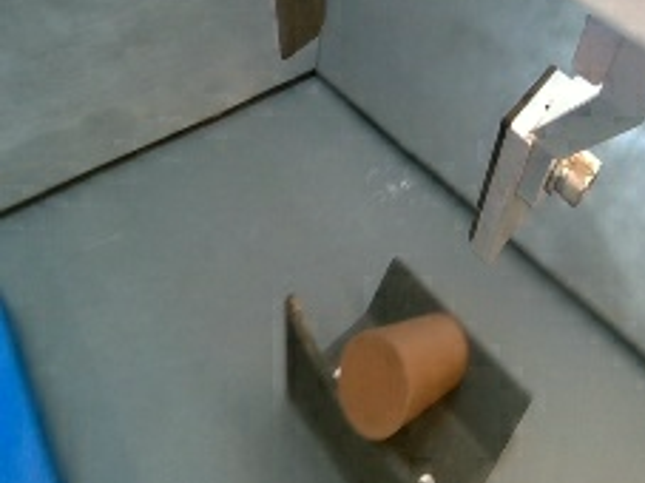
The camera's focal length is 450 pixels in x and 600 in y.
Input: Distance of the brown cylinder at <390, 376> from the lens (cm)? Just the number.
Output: 21.9
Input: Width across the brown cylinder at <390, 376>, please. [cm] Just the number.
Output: 4.7
